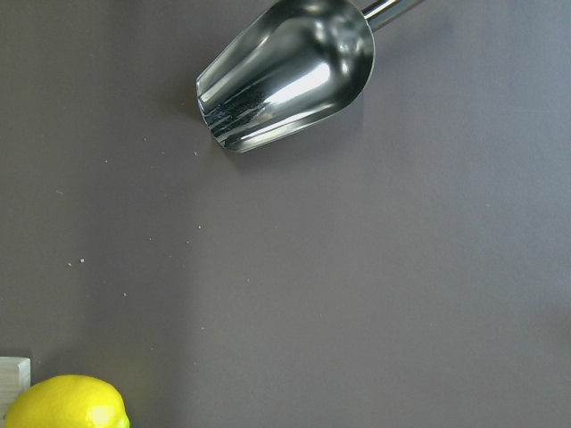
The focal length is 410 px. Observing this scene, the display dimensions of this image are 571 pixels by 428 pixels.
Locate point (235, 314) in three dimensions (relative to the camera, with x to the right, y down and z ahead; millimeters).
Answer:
(-44, 88, 355)

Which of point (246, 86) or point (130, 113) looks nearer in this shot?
point (246, 86)

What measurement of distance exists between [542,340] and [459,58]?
0.260 meters

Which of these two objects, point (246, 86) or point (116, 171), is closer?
point (246, 86)

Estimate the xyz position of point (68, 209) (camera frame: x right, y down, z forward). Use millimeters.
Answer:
(-184, -3, 348)

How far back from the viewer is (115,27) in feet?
1.138

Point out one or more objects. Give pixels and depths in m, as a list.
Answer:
- metal scoop [285, 75]: 0.325 m

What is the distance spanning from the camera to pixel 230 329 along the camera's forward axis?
0.355 meters

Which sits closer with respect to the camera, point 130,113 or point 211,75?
point 211,75

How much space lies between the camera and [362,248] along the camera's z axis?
358 millimetres

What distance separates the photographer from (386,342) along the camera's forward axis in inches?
14.20

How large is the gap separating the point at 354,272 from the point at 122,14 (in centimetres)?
29.5

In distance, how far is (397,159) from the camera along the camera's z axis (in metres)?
0.358

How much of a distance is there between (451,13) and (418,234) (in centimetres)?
19.5

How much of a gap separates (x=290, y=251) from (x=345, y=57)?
16.5cm

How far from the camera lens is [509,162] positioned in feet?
1.188

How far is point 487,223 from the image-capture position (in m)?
0.362

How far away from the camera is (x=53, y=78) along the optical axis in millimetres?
345
